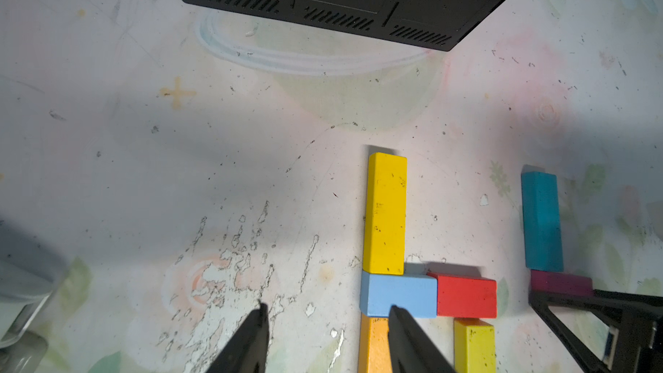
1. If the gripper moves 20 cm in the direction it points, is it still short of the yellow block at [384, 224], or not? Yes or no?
no
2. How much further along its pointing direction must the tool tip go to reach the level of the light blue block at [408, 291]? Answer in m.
around 0.067 m
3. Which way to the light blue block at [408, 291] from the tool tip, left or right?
right
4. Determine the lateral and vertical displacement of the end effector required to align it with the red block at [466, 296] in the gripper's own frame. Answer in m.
0.115 m right, 0.093 m down
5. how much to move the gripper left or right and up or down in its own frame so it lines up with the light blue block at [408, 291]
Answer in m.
0.062 m right, 0.078 m down
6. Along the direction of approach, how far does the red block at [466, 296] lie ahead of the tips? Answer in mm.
around 74 mm
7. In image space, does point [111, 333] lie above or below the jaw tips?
below
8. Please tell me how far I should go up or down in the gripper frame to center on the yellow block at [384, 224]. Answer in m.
0.037 m down
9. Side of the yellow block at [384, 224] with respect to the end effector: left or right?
right
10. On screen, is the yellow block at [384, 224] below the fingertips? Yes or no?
no
